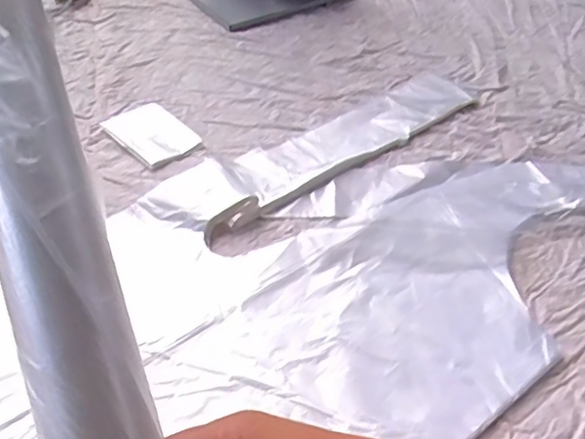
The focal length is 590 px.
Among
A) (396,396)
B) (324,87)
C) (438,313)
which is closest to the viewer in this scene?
(396,396)

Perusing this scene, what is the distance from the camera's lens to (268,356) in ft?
1.35

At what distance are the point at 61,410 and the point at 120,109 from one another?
1.505 ft

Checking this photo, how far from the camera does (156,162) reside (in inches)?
21.52

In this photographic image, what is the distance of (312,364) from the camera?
0.41m

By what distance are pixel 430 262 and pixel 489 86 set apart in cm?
29.1

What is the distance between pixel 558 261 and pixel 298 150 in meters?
0.25

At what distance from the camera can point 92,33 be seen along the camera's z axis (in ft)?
2.29

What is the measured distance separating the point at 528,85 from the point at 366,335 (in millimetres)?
420

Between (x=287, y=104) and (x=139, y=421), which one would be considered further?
(x=287, y=104)

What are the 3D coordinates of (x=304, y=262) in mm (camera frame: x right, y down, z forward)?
(9, 34, 472)

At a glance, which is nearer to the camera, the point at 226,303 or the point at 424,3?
the point at 226,303

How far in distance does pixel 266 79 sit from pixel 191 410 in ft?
1.32

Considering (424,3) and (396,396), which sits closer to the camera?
(396,396)

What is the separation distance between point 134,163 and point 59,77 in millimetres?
309

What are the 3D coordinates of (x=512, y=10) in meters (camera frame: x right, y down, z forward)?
(0.312, -0.296, 0.830)

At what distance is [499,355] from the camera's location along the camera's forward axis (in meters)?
0.43

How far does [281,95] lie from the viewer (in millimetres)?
645

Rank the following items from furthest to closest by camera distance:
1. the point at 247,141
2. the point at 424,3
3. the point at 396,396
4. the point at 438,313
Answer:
the point at 424,3
the point at 247,141
the point at 438,313
the point at 396,396

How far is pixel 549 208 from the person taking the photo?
20.94 inches

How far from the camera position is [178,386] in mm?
390

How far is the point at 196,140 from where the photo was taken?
0.58 m

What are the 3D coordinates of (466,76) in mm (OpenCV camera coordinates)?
(204, -167, 687)
